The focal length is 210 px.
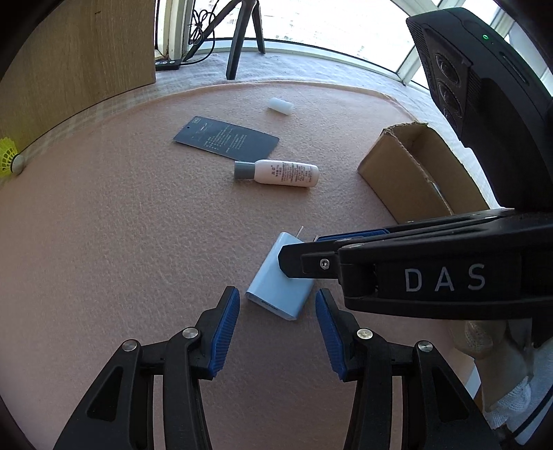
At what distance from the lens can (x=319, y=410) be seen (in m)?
0.111

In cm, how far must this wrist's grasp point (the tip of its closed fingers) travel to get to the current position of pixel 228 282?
3.4

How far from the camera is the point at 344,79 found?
1.243ft

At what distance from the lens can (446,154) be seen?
232 millimetres

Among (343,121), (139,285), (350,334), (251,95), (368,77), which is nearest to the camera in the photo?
(350,334)

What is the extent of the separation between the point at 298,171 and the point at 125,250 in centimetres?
14.8

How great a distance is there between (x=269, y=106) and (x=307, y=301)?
22.4 centimetres

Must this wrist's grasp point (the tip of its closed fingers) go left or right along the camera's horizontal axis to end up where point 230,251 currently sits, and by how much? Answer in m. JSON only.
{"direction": "left", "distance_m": 0.033}

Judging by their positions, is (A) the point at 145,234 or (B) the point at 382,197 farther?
(B) the point at 382,197

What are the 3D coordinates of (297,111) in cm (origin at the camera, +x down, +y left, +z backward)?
(-16.3, -2.6, -24.5)

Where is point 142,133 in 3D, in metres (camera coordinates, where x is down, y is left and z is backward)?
(-0.106, 0.141, -0.170)

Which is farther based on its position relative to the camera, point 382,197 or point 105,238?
point 382,197

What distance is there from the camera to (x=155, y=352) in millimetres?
65

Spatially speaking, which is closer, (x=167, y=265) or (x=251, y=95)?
(x=167, y=265)

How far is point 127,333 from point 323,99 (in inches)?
14.67

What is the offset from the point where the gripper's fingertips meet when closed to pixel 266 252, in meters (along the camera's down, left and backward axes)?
(-0.023, 0.008, -0.023)

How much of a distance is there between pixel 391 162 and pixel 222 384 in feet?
0.754

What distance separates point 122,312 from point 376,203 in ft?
0.808

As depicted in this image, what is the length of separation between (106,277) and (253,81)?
0.315 meters

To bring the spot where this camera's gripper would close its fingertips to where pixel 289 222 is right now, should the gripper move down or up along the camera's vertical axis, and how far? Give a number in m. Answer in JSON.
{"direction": "up", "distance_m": 0.046}

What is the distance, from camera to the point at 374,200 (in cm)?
20.8

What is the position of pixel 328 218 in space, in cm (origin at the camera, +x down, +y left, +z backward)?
(-1.5, -4.4, -18.1)

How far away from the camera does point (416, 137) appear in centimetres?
25.1

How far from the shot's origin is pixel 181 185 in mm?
158

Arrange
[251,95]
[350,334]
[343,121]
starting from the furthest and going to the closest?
[343,121], [251,95], [350,334]

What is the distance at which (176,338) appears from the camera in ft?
0.230

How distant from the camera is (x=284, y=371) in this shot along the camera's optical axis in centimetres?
12.0
